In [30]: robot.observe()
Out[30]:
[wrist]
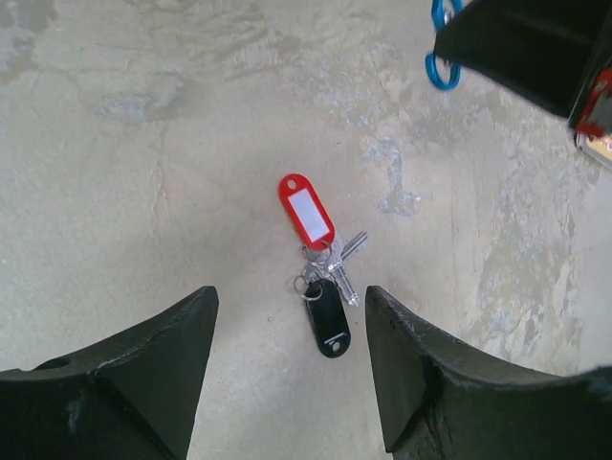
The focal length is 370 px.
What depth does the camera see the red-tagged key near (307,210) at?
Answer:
22.1 centimeters.
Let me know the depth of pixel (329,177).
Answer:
23.4 centimeters.
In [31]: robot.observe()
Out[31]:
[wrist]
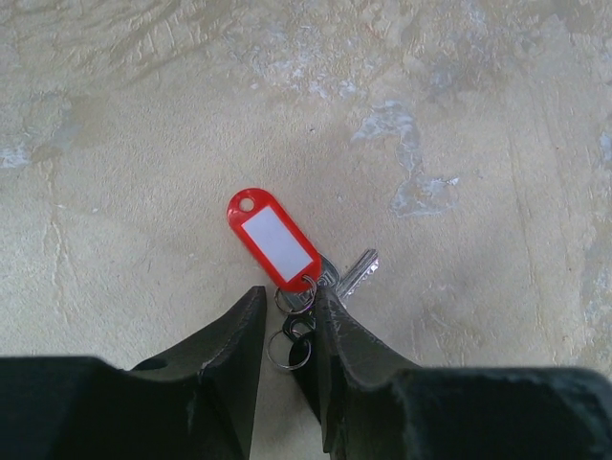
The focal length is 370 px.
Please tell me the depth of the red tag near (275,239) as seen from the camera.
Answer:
15.4 centimeters.
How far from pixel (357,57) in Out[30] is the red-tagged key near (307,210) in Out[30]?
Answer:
11.6 centimeters.
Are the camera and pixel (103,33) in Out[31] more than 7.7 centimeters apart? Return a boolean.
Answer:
True
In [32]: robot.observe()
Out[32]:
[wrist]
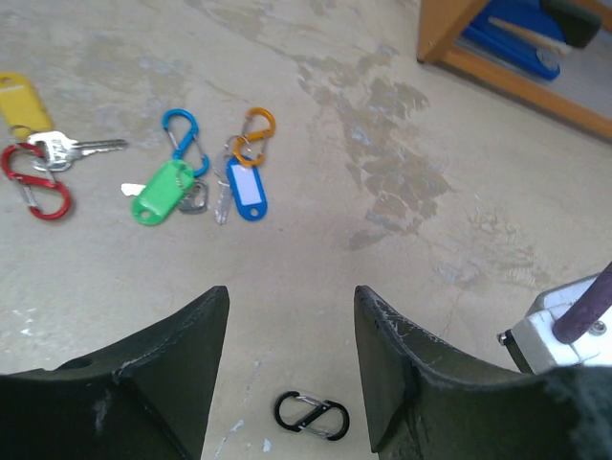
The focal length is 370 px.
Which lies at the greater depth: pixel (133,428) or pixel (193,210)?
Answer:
Pixel (193,210).
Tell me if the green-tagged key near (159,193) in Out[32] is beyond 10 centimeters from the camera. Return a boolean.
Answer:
True
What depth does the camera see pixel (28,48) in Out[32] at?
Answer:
24.1 centimeters.
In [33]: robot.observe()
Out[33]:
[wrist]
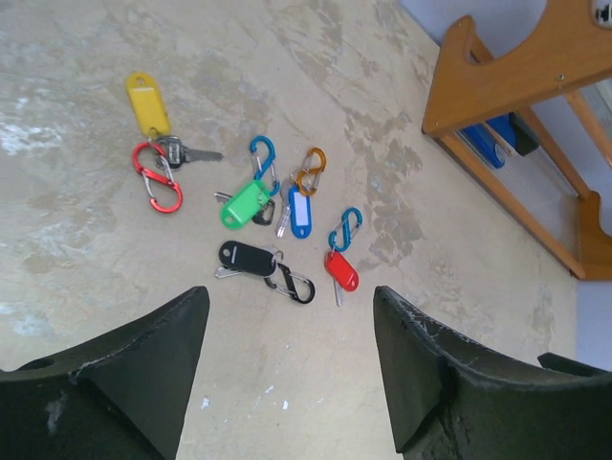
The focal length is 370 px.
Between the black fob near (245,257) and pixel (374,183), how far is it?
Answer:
17.5 centimeters.
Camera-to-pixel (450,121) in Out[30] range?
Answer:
28.8 centimeters.
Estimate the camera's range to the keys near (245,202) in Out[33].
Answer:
29.9 centimeters.
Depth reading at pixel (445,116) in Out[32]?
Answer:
34.8 centimeters.
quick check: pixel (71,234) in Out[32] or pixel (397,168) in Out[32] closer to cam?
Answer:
Pixel (71,234) in Out[32].
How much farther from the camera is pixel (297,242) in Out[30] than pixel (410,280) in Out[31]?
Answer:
5.3 centimeters.
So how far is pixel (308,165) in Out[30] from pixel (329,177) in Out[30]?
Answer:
1.6 centimeters.
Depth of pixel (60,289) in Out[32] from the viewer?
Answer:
21.0 centimeters.
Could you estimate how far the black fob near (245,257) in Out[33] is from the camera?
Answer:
29.5 centimeters.
